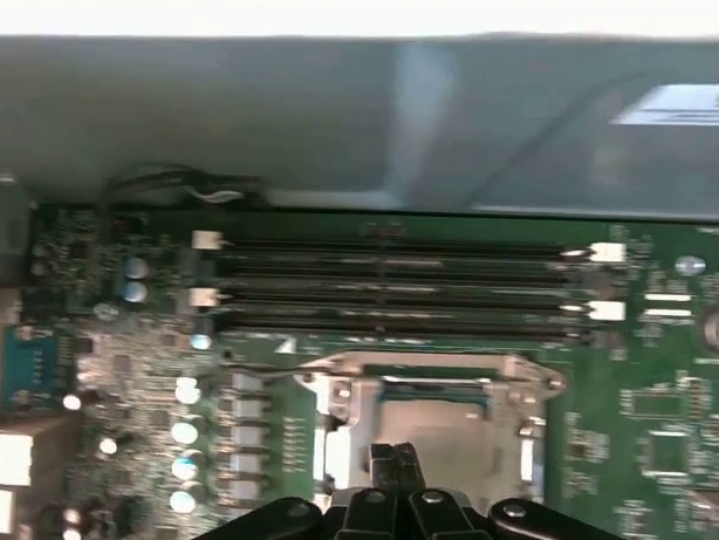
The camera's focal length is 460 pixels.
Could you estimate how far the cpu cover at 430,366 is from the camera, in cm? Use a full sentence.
From the viewpoint of this photo, the cpu cover at 430,366 is 17.7cm away.
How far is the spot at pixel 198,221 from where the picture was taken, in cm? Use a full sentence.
Looking through the camera, the spot at pixel 198,221 is about 18.3cm away.
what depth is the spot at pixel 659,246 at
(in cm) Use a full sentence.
The spot at pixel 659,246 sits 17.9cm from the camera.
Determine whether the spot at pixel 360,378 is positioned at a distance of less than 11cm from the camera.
No.
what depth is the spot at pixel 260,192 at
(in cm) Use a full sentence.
The range from the camera to the spot at pixel 260,192 is 17.1cm.
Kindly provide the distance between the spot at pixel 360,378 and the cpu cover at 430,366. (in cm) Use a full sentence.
The real-world distance between the spot at pixel 360,378 and the cpu cover at 430,366 is approximately 2.8cm.
